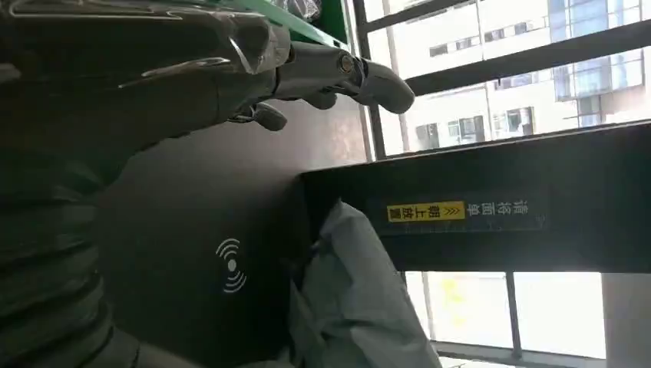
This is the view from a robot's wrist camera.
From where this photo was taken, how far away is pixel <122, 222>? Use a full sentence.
From the viewpoint of this photo, pixel <122, 222> is 25.3 centimetres away.
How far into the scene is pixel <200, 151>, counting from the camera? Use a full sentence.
Pixel <200, 151> has a depth from the camera of 34.0 centimetres.
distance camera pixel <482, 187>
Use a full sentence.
The camera sees pixel <482, 187> at a depth of 43.1 centimetres.
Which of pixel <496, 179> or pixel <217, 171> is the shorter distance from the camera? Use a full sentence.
In this photo, of pixel <496, 179> and pixel <217, 171>, the one closer to the camera is pixel <217, 171>.
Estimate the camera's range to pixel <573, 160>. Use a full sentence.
The camera sees pixel <573, 160> at a depth of 38.6 centimetres.
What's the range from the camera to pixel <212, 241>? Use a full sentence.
Pixel <212, 241> lies at roughly 34.8 centimetres from the camera.
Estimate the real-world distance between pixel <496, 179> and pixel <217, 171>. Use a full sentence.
Taking depth into account, pixel <496, 179> and pixel <217, 171> are 34.4 centimetres apart.
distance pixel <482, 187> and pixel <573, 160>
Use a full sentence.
The direct distance between pixel <482, 187> and pixel <573, 160> works out to 10.5 centimetres.
